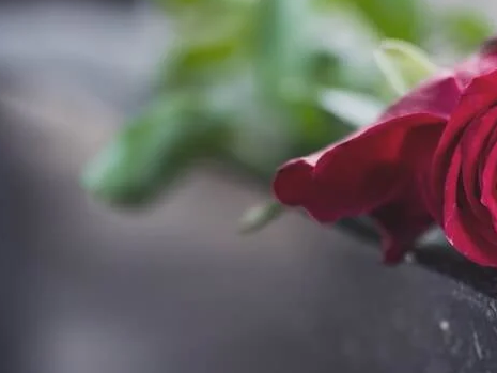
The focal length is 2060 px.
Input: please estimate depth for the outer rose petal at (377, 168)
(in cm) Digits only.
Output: 52.3
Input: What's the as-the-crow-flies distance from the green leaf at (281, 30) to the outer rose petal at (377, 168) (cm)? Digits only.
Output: 12.6
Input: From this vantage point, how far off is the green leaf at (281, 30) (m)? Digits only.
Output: 0.636
